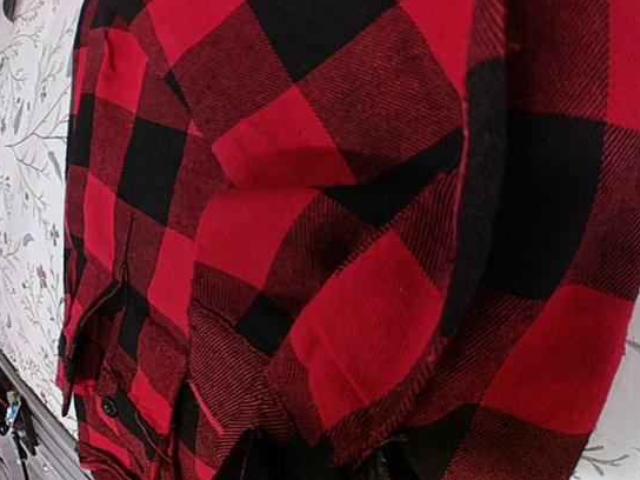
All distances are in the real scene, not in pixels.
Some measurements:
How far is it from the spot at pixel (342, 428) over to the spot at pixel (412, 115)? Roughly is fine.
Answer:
approx. 75 millimetres
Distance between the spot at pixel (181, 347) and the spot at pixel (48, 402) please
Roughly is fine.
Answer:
approx. 245 millimetres
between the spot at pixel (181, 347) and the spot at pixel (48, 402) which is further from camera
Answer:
the spot at pixel (48, 402)
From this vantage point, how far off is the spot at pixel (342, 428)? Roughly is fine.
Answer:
approx. 80 millimetres
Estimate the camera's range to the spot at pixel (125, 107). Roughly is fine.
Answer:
approx. 158 millimetres
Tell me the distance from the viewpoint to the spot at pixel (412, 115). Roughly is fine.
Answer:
approx. 95 millimetres
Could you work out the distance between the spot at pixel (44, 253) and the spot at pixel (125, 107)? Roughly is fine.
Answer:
approx. 152 millimetres
